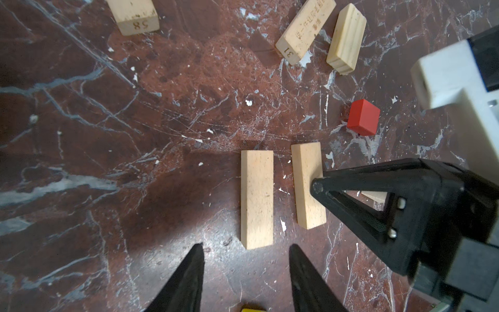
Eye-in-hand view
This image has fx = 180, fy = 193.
Teleop check — nudging the hand 0.1m forward, would it still be short of the red cube at (363, 117)? True or false? Answer: true
In which lateral direction, left or right, does the red cube at (363, 117) sit relative to the gripper? Answer: Pretty sure it's right.
